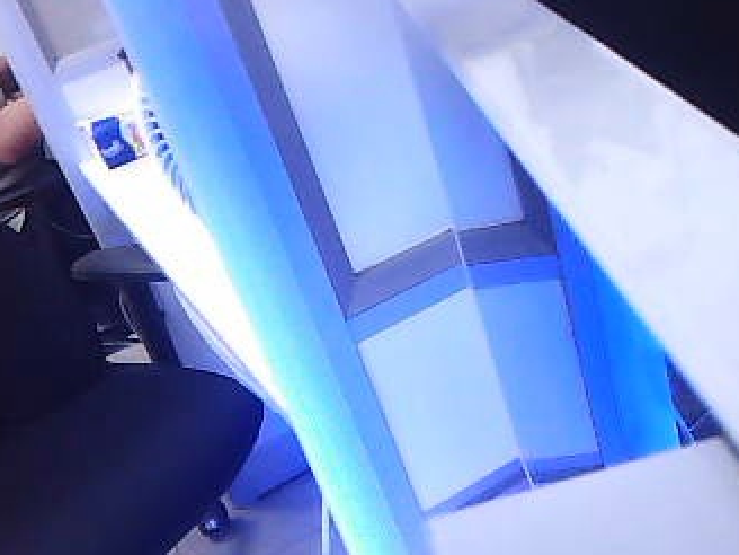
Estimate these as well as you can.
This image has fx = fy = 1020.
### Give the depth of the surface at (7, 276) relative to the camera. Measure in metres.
1.424 m

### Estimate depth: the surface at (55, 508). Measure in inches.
49.9 in

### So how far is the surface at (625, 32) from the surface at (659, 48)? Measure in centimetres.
1.5 cm

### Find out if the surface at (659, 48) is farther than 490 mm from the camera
no

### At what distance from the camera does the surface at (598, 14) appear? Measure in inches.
11.6 in

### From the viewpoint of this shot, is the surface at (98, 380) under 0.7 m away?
no

